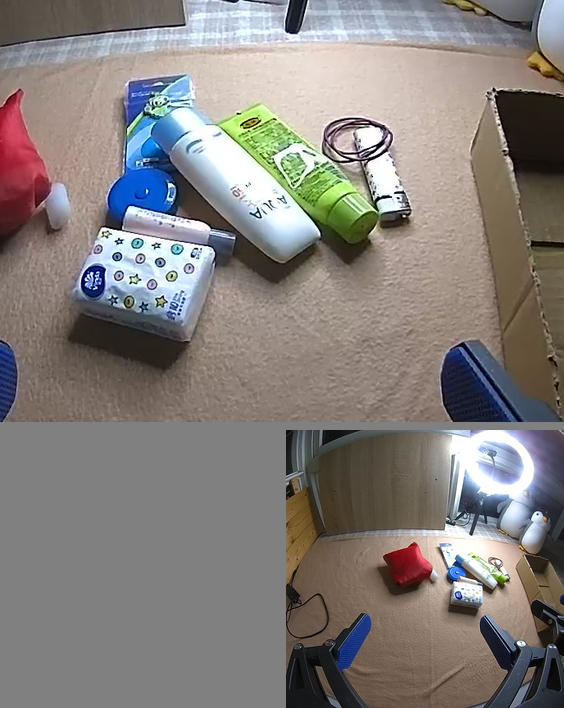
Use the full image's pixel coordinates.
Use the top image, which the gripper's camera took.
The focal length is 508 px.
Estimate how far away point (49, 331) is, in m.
0.304
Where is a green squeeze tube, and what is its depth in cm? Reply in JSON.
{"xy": [306, 167], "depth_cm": 35.3}
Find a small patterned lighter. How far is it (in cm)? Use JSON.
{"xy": [383, 186], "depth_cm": 34.0}
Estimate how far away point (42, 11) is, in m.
0.515
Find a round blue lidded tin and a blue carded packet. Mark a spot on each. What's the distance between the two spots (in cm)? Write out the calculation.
Round blue lidded tin: at (137, 194), depth ≈ 35.2 cm
Blue carded packet: at (138, 136), depth ≈ 40.1 cm
Gap in the image plane ≈ 4.8 cm
Depth gap = 40.1 − 35.2 = 4.9 cm
Total distance = √(gap in the image plane² + depth gap²) = √(4.8² + 4.9²) = 6.9 cm
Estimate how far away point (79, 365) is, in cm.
28.7
